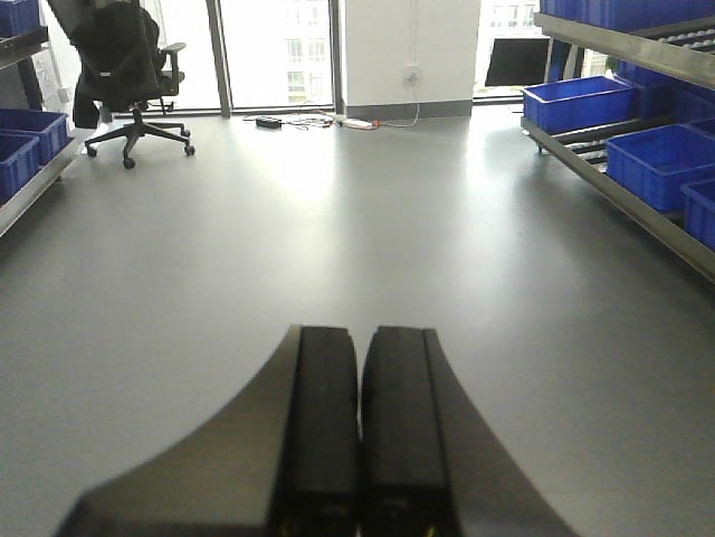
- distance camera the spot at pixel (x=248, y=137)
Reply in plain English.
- From the viewpoint of this photo, the spot at pixel (x=248, y=137) is 3.50 m away.
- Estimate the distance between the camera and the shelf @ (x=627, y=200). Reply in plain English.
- The shelf @ (x=627, y=200) lies at roughly 2.06 m from the camera.
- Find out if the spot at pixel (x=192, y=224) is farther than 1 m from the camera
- yes
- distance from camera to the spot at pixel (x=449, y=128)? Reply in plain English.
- Seen from the camera, the spot at pixel (x=449, y=128) lies at a depth of 3.52 m.
